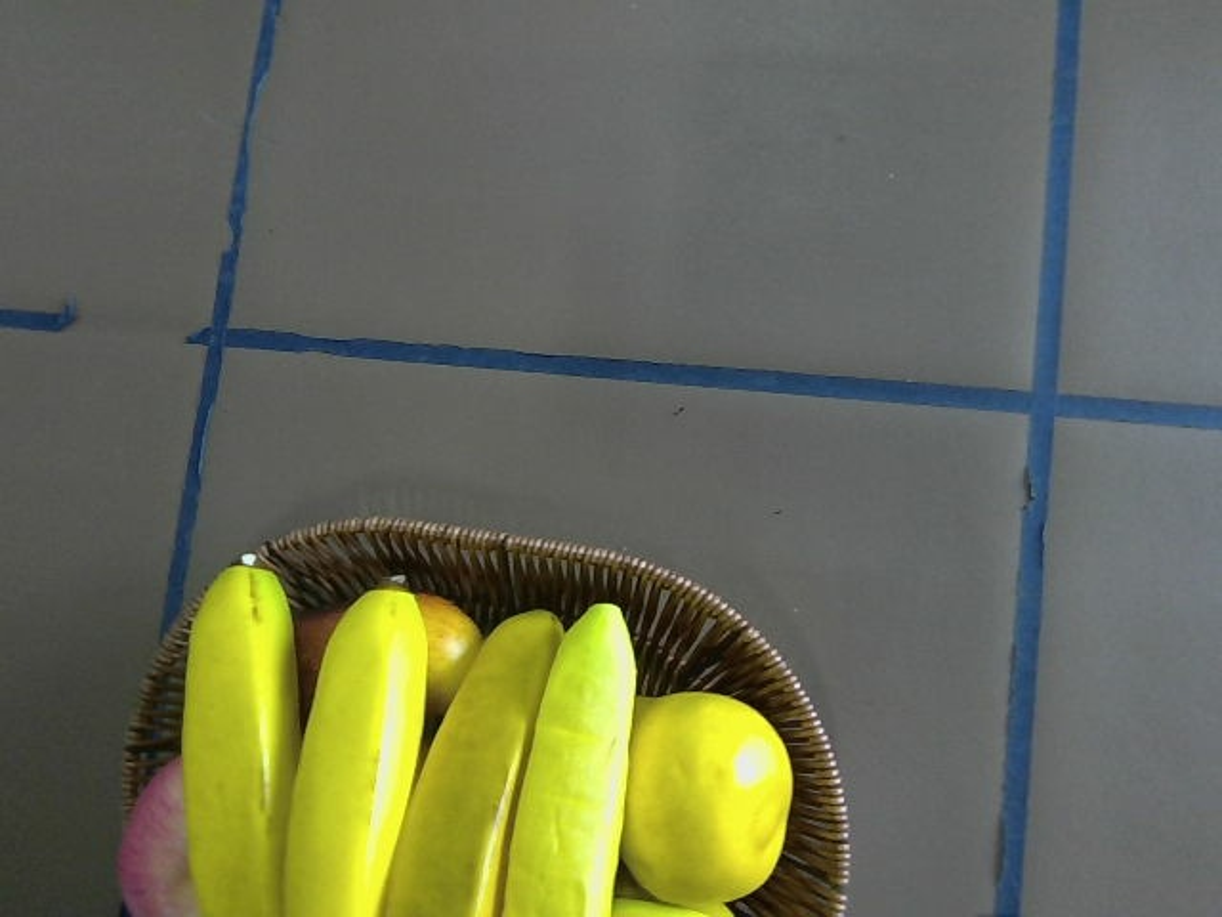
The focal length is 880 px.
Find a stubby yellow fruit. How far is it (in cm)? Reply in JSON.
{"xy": [711, 772], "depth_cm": 32.0}
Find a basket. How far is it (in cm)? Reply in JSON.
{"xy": [694, 644], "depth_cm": 38.1}
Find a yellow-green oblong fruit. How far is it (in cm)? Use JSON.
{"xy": [447, 870], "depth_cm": 29.9}
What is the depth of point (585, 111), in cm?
43.8
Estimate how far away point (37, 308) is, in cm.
47.7
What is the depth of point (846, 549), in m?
0.395
